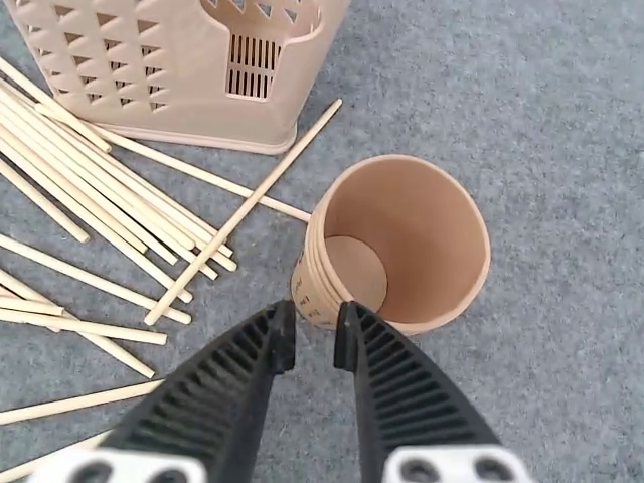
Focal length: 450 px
Comparing point (582, 452) and point (278, 393), the smaller distance from the camera belongs to point (278, 393).
Looking through the camera, point (338, 377) is about 267 mm away.
Along the camera's viewing axis, point (142, 376) is 239 mm out.
Between point (152, 350) and point (375, 169), the one closer to the camera is point (375, 169).
The estimated depth of point (295, 271) from the camera is 255 mm.
The 3D distance between point (375, 169) and point (582, 452) comes to 245 mm.
